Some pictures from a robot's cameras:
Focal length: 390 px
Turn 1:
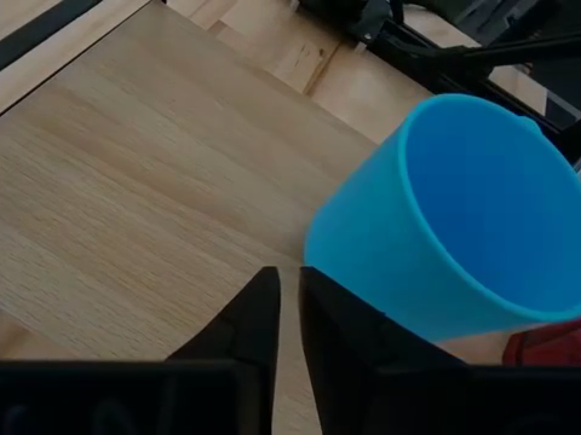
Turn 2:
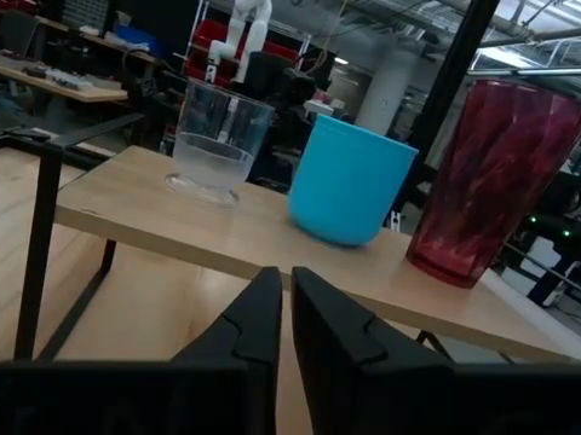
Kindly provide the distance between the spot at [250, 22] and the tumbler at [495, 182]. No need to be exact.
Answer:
101 inches.
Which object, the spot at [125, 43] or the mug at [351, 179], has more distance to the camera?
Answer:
The spot at [125, 43].
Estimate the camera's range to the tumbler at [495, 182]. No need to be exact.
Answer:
13 inches.
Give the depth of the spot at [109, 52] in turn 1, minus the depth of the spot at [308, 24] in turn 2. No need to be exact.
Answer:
-161 inches.
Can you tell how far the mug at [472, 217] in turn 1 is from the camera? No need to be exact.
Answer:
8 inches.
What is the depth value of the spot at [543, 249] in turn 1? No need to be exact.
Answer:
7 inches.
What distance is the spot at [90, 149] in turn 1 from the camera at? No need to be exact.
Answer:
8 inches.
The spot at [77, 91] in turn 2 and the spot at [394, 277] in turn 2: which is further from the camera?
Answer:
The spot at [77, 91] in turn 2.
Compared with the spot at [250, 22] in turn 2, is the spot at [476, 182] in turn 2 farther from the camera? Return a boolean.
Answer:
False
